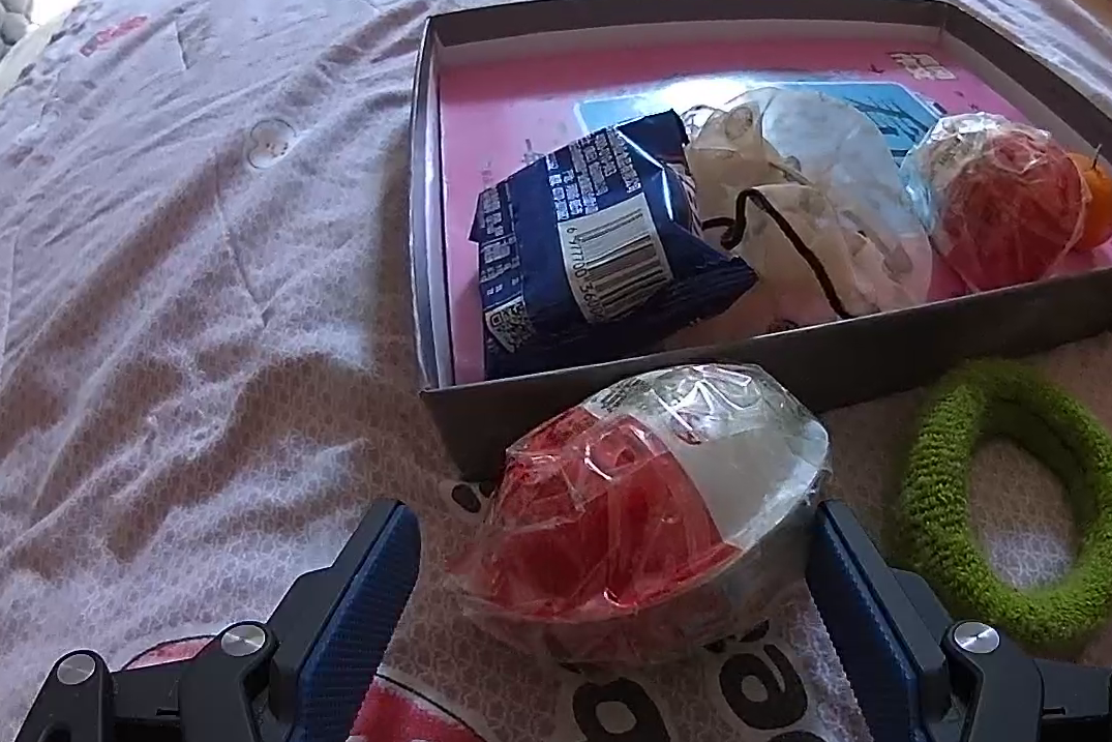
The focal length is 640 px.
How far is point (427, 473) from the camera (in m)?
0.151
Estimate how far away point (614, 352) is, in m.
0.143
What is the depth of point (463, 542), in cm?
13.8
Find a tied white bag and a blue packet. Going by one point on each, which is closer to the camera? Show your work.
Tied white bag: at (795, 174), depth ~ 16.4 cm
Blue packet: at (595, 263), depth ~ 13.8 cm
Compare the depths: 13.8 < 16.4
Answer: blue packet
